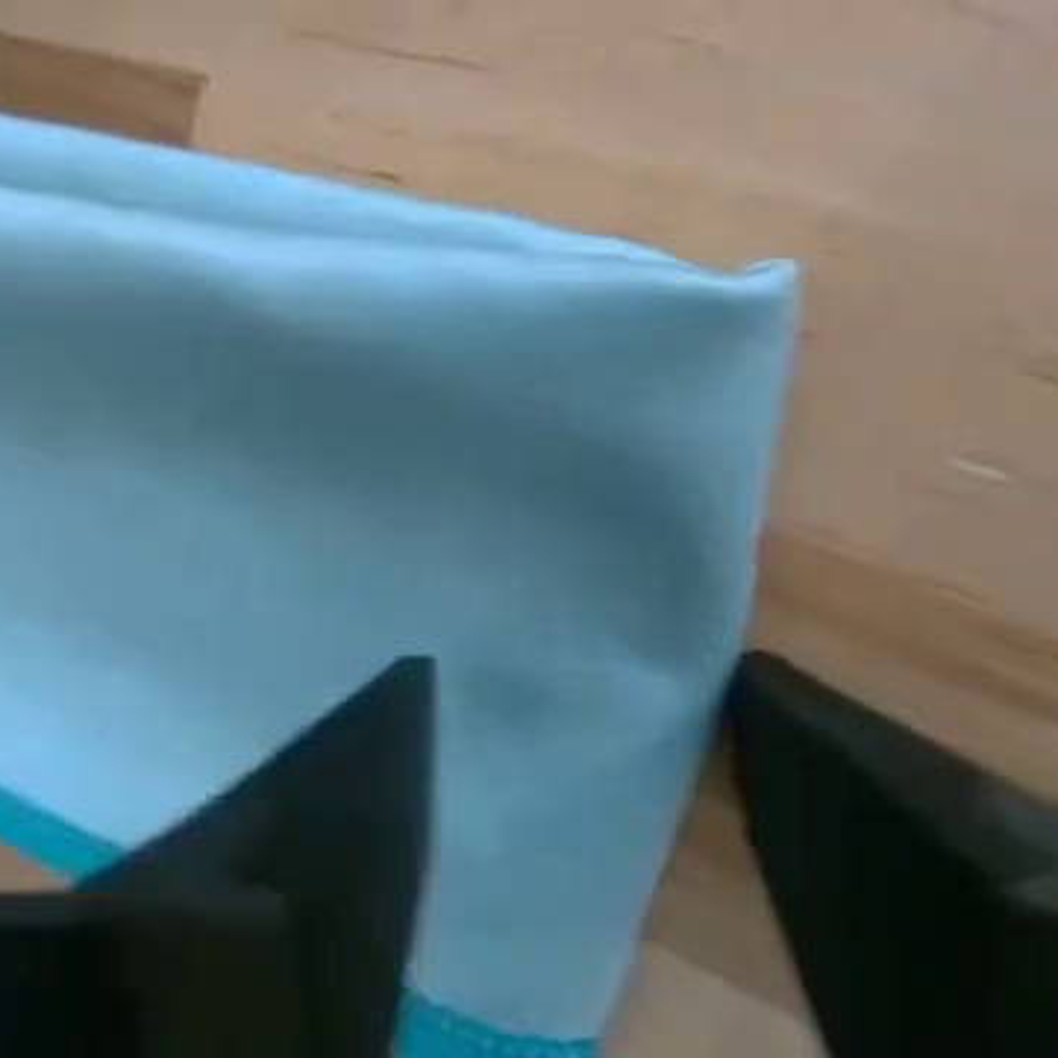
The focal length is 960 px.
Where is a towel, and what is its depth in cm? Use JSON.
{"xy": [189, 430], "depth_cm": 13.1}
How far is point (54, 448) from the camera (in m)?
0.143
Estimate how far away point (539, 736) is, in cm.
11.6
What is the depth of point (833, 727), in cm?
8.4
